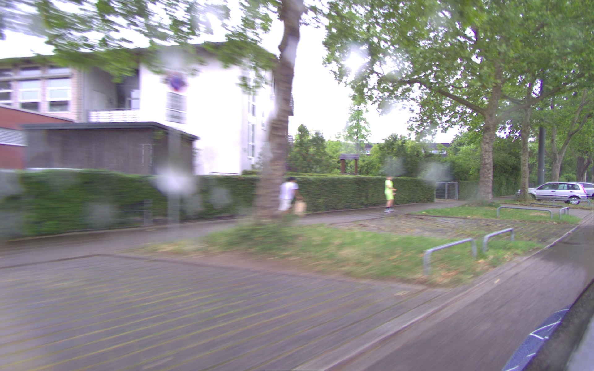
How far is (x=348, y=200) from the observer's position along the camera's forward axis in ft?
45.6

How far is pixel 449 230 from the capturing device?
9.55 metres

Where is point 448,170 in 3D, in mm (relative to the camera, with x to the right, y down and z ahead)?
(12322, -849, 24283)

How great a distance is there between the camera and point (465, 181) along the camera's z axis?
22522 millimetres

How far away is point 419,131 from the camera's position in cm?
2390

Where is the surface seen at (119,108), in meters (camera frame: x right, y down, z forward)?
(-10.76, -4.43, 19.11)

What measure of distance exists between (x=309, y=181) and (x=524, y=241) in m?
7.09

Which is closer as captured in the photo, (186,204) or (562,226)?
(186,204)

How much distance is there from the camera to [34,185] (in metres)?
6.86

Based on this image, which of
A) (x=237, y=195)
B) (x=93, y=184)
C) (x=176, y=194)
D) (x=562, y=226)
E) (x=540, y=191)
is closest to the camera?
(x=93, y=184)

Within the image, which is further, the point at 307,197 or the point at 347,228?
the point at 307,197

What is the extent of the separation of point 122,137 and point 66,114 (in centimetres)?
1325

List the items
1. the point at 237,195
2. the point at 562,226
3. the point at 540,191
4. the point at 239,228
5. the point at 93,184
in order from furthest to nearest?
the point at 540,191, the point at 562,226, the point at 237,195, the point at 93,184, the point at 239,228

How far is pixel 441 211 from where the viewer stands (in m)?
13.4

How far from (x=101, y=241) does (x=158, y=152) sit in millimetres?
4158

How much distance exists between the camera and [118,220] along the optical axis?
8.02 m

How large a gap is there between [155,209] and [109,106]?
54.9ft

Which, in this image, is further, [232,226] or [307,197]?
[307,197]

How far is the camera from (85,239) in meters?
7.03

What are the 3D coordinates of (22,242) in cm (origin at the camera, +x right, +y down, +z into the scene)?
(-576, 124, 654)

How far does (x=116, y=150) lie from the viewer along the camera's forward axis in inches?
395

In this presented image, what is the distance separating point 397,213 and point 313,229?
593cm

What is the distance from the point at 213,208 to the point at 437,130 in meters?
22.8
